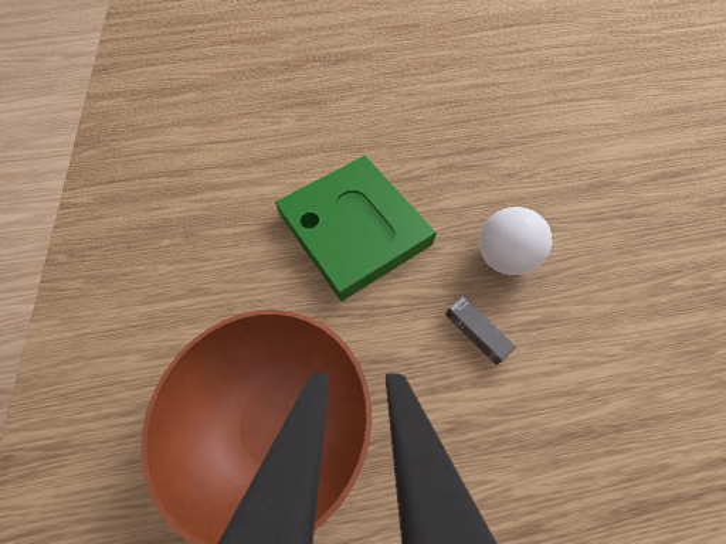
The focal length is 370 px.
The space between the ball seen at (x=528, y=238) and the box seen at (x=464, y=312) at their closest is 3.3 cm.
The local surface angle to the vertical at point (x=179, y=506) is 13 degrees.
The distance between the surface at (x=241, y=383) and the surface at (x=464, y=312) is 16.6 cm.
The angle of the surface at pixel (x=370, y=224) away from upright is 90 degrees.
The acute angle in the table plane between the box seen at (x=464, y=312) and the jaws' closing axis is 50 degrees.
